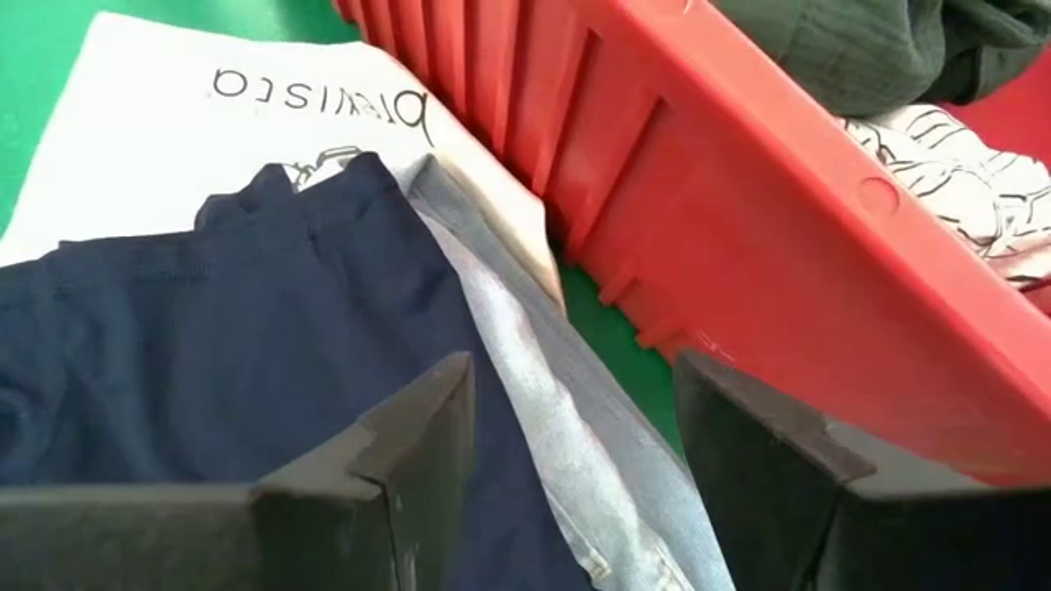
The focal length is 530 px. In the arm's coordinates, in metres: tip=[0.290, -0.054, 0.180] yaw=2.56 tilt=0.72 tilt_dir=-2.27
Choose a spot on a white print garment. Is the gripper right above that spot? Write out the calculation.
White print garment: at (979, 186)
Spot straight below the gripper: (523, 438)
Gap right in the picture ≈ 0.214 m
Gap up in the picture ≈ 0.117 m
Picture right, in the arm's axes = (cos(yaw), sin(yaw)) = (cos(2.56), sin(2.56)) = (-0.836, 0.549)
Picture up, in the arm's axes = (-sin(yaw), cos(yaw)) = (-0.549, -0.836)
Move = gap right · picture right + gap up · picture up = 0.214 · (-0.836, 0.549) + 0.117 · (-0.549, -0.836) = (-0.243, 0.020) m
New position = tip + move = (0.290, -0.054) + (-0.243, 0.020) = (0.047, -0.034) m
Distance to move = √((-0.243)² + 0.020²) = 0.244 m
Lined up (within 0.02 m)? 0.244 ≥ 0.02, so no
